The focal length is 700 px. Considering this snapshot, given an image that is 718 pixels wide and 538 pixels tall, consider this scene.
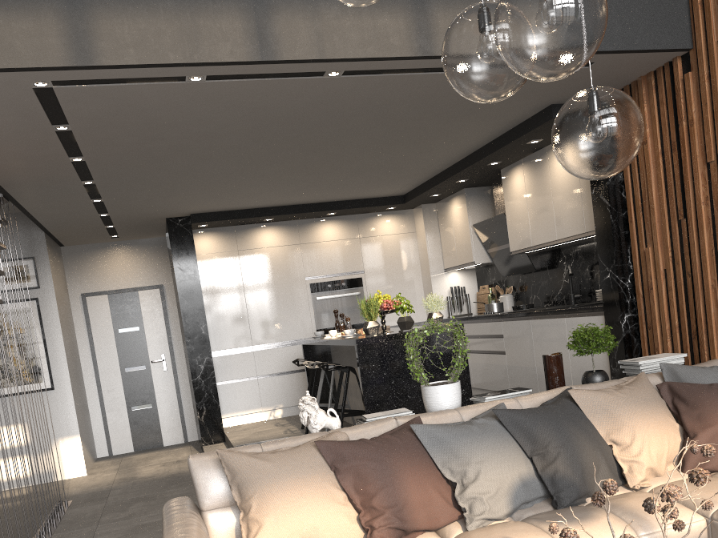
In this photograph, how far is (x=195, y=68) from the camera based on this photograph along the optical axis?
3.69m

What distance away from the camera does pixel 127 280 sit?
8.97 meters

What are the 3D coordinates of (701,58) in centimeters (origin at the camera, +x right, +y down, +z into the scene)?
(203, -123, 433)

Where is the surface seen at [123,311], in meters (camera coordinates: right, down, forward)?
(-2.95, 0.53, 8.89)

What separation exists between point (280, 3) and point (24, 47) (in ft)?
4.01

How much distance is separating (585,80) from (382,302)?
7.34ft

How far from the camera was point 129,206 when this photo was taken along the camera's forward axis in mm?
6928

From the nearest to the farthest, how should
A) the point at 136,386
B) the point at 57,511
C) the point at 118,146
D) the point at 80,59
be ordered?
the point at 80,59, the point at 118,146, the point at 57,511, the point at 136,386

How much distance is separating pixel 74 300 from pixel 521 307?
5.41 m

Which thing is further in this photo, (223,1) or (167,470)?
(167,470)

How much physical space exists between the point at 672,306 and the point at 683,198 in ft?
2.33

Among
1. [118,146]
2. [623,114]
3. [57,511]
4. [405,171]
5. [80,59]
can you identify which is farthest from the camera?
[405,171]

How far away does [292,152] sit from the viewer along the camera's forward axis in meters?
5.66

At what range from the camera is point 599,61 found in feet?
14.5

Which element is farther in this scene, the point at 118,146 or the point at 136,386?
the point at 136,386

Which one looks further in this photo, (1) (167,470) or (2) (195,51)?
(1) (167,470)

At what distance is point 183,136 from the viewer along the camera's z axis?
15.8ft

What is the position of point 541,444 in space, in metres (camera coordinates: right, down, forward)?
(0.82, 0.79, 3.06)

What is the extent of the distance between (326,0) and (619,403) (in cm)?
250

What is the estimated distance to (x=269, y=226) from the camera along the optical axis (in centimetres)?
843

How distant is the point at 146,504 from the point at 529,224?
4207 millimetres

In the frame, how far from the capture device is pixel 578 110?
1861mm

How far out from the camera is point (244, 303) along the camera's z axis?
826 centimetres
